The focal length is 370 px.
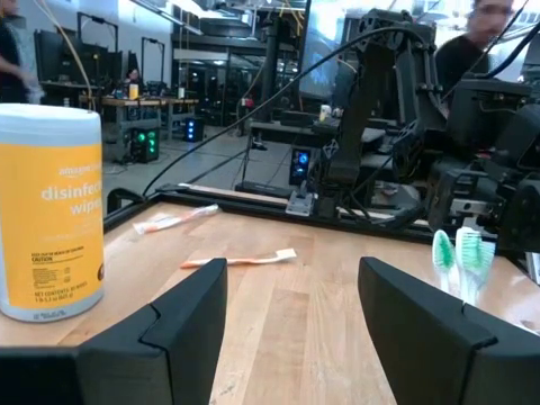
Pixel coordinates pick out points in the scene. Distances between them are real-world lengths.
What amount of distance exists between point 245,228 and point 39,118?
44.0 centimetres

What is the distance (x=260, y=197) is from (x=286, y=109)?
2.193ft

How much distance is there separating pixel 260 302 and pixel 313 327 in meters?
0.076

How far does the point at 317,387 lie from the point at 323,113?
116.8 centimetres

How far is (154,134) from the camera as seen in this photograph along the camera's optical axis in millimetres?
5018

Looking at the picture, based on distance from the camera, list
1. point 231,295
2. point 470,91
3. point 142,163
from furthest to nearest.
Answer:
point 142,163, point 231,295, point 470,91

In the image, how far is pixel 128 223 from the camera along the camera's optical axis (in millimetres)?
659

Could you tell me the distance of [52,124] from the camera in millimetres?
319

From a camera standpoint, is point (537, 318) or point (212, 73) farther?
point (212, 73)

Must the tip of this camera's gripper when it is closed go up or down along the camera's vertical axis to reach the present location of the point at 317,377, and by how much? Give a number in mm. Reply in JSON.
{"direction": "down", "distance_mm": 148}

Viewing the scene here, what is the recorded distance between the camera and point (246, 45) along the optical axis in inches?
214.93

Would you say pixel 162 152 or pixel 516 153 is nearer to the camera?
pixel 516 153

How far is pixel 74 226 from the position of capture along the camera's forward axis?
355 mm

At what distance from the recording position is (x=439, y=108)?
18.50 inches

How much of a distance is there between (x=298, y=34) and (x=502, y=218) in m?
1.261

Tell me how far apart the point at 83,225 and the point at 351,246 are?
0.469 m

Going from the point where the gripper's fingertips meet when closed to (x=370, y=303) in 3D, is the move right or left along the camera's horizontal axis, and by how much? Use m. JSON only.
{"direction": "right", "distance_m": 0.020}

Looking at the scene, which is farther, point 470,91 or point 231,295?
point 231,295

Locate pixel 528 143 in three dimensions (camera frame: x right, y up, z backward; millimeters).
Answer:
(217, 50, -312)

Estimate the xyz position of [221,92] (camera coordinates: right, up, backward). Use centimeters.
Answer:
(-75.9, 168.8, -560.4)

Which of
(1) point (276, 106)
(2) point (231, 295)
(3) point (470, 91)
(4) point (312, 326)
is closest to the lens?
(3) point (470, 91)

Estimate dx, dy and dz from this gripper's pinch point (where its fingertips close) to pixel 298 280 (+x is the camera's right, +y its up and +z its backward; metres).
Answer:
(0.035, -0.094, -0.423)

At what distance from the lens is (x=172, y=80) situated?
5.577 meters

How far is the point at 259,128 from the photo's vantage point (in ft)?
4.716

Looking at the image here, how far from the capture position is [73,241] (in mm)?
359

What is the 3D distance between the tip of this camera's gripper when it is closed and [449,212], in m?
0.233

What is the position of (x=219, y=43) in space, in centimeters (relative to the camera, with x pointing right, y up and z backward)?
(-76.1, 240.3, -548.5)
